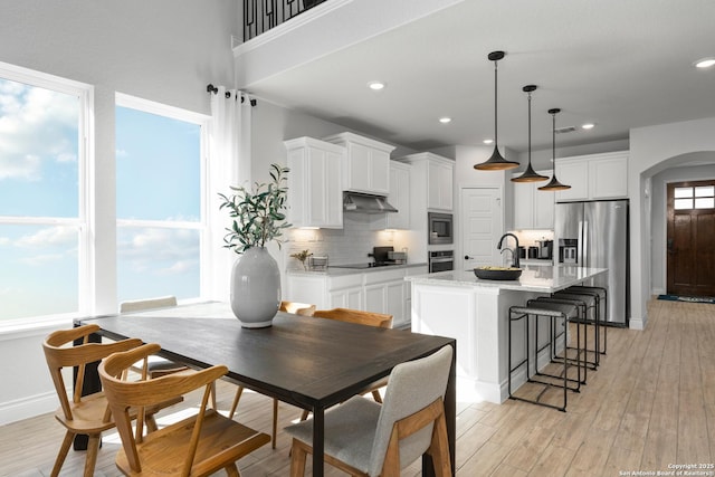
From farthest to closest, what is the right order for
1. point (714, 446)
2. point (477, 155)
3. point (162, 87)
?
point (477, 155) > point (162, 87) > point (714, 446)

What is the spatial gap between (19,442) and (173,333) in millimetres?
1542

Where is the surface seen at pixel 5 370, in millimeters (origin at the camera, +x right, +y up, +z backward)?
(-2498, -934, -2982)

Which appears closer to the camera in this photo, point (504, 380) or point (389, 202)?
point (504, 380)

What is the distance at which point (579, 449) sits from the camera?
2.50 m

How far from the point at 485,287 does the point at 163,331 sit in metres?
2.28

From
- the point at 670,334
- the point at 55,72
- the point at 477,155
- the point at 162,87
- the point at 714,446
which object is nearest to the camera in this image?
the point at 714,446

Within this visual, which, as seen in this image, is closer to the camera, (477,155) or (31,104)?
(31,104)

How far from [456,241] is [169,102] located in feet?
15.9

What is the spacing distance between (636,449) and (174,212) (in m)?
4.03

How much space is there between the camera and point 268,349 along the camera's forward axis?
183cm

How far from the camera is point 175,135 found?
13.4ft

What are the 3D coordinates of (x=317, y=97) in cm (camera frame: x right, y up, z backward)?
(-44, 155, -462)

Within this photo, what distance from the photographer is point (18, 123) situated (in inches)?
122

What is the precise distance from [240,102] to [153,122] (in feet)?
2.79

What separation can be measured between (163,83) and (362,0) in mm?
1917

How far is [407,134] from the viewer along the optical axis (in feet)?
20.7

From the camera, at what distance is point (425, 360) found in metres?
1.49

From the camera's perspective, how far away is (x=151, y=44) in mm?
3699

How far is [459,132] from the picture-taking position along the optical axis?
6188mm

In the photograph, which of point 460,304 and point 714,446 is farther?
point 460,304

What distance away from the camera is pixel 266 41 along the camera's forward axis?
404cm

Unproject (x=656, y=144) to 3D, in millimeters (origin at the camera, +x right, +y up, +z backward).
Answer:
(4095, 1286, -5766)
